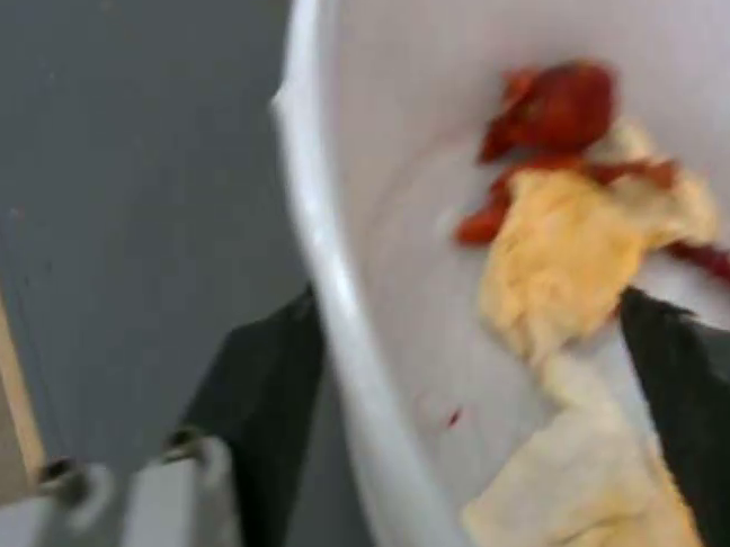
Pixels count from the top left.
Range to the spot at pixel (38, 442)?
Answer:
14.5 cm
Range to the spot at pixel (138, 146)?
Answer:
19.4 cm
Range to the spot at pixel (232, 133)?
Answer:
20.6 cm
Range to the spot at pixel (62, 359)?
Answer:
15.8 cm
